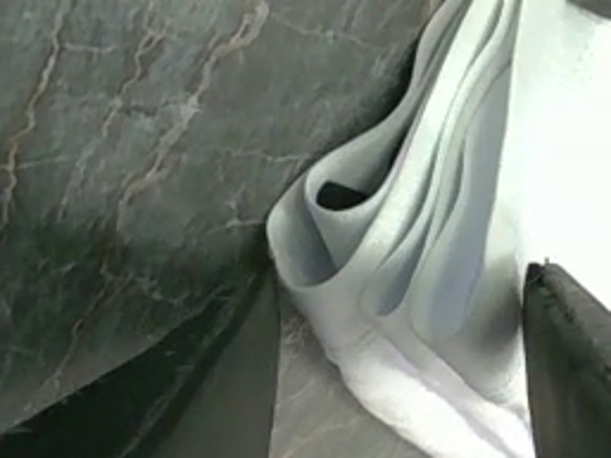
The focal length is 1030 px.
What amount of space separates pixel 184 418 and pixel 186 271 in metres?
0.050

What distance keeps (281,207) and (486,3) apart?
44mm

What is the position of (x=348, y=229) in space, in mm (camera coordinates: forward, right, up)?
(151, 7, 0)

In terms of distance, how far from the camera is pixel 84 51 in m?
0.108

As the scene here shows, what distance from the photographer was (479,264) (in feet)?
0.517

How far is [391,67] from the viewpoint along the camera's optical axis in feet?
0.493

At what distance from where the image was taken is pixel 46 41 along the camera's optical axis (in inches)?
4.12

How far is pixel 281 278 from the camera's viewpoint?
154mm

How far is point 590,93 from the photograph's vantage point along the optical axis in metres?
0.173

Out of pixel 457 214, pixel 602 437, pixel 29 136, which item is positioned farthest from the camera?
pixel 457 214

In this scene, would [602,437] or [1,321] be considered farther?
[1,321]

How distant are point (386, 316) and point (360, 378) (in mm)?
19

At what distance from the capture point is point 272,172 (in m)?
0.143

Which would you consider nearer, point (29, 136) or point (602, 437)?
point (602, 437)

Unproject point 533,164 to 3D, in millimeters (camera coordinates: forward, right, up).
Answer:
(166, 38, 11)

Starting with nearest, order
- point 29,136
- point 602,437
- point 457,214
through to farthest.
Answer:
point 602,437 → point 29,136 → point 457,214

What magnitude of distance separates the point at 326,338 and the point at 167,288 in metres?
0.035

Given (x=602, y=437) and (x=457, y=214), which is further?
(x=457, y=214)

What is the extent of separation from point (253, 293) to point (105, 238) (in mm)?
19

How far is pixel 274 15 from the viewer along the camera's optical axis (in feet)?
0.415

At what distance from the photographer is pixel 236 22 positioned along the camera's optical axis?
0.122 meters

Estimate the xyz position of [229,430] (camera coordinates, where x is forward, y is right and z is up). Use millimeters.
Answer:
(98, -7, -19)

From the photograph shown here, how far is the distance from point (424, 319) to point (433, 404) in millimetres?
29
